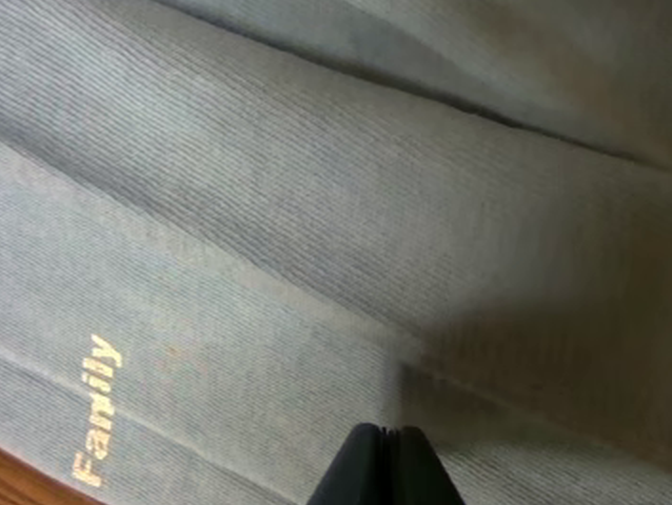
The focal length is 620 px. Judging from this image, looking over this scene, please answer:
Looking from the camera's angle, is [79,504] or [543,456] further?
[79,504]

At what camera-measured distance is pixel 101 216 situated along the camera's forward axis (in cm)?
11.1

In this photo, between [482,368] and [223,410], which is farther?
[223,410]

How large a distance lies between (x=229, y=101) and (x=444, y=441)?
64 millimetres

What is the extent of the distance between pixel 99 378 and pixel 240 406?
0.031 m

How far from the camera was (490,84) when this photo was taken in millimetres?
85

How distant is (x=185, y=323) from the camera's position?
0.113m

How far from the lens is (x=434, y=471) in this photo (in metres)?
0.075

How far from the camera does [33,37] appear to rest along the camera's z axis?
99mm

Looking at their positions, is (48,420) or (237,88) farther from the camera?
(48,420)

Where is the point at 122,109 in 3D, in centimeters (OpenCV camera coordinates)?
(-3.3, -2.2, 9.9)

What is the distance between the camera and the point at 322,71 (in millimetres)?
94

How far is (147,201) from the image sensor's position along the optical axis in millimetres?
103

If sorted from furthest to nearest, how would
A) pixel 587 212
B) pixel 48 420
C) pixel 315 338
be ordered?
pixel 48 420 > pixel 315 338 > pixel 587 212

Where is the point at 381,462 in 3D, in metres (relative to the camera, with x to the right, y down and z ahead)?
(0.007, 0.029, 0.087)

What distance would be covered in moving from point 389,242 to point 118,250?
0.168 feet

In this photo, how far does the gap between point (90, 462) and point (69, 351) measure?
0.024m

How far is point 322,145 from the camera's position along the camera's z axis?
9.2 cm

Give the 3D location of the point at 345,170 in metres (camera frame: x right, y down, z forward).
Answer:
(0.002, -0.012, 0.092)

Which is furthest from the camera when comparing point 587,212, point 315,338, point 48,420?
point 48,420

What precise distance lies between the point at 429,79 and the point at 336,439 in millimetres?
62

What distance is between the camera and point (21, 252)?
12.2 cm

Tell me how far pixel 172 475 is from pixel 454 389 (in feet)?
0.201
